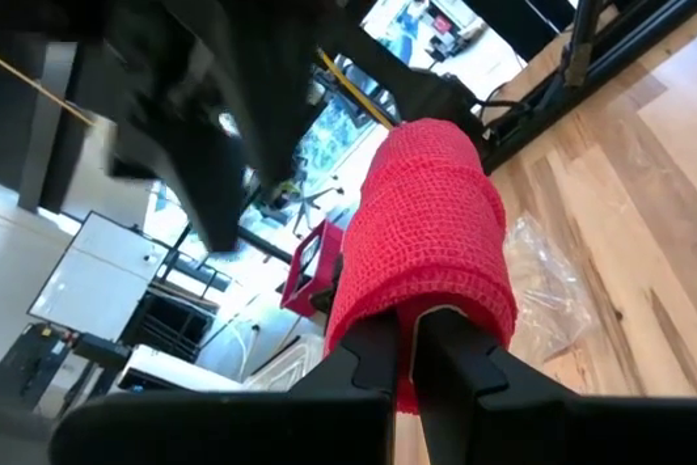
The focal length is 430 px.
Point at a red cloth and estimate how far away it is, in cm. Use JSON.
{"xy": [423, 240], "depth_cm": 9.9}
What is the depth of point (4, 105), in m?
3.342
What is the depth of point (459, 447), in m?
0.066
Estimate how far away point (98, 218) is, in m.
3.887
